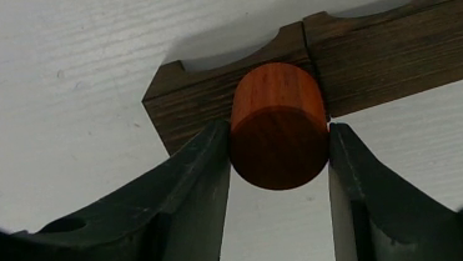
In pixel coordinates where y counts downward from the top row, which of the orange cylinder seen at x=277, y=125 or the dark brown wooden block seen at x=419, y=46 has the larger y value?
A: the orange cylinder B: the dark brown wooden block
=> A
Packing a shelf left to right in the order shown in the photo, does the dark brown wooden block seen at x=419, y=46 go in before or after the orange cylinder seen at x=277, y=125?
A: before B: after
=> B
After releasing the dark brown wooden block seen at x=419, y=46, which way in the camera image should the wrist move to get to the orange cylinder seen at x=277, y=125, left or right?
A: right B: left
=> B
Turn the image a quarter turn counterclockwise. Which of the dark brown wooden block seen at x=419, y=46 or the orange cylinder seen at x=277, y=125 would then be further right?
A: the dark brown wooden block B: the orange cylinder
=> B
